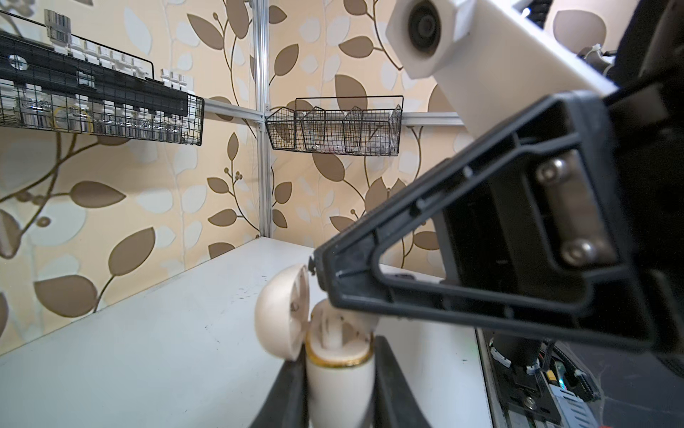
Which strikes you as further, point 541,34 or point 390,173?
point 390,173

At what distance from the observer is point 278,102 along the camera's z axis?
0.83 m

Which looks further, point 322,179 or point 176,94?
point 322,179

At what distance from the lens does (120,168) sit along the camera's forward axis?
0.50m

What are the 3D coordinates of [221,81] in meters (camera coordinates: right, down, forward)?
(-0.352, -0.360, 0.697)

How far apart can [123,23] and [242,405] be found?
691 mm

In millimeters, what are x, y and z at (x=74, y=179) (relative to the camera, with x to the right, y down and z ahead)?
(-495, -58, 441)

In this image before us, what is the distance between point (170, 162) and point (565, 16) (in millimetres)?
962

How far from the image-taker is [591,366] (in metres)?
0.39

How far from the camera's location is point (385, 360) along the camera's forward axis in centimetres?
7.4

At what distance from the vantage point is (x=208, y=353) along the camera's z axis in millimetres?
390

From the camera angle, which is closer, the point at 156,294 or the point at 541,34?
the point at 541,34

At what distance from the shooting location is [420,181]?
0.262 ft

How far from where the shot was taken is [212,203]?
0.72 metres

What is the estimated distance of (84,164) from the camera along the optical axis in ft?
1.48

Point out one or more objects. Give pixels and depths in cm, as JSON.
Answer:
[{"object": "charging case", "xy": [338, 375], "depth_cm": 6.7}]

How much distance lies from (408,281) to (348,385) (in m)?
0.03

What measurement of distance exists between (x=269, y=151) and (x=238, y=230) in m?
0.29
